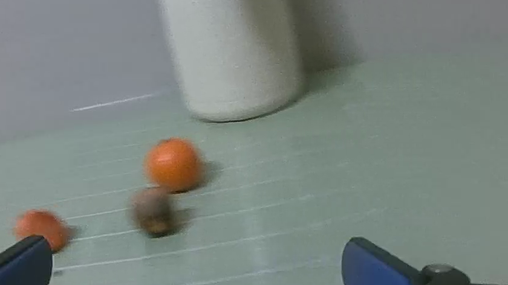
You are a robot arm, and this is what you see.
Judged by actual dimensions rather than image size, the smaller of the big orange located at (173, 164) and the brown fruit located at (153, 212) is the brown fruit.
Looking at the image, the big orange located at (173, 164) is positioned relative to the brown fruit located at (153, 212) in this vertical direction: up.
